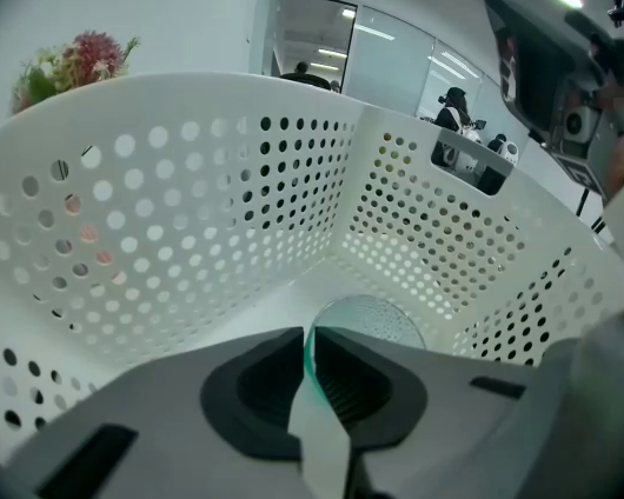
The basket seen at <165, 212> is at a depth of 8 centimetres.
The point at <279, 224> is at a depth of 16 centimetres.
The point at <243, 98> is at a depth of 7 centimetres.
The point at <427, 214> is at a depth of 17 centimetres.
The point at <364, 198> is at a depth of 22 centimetres.
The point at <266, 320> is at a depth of 19 centimetres.
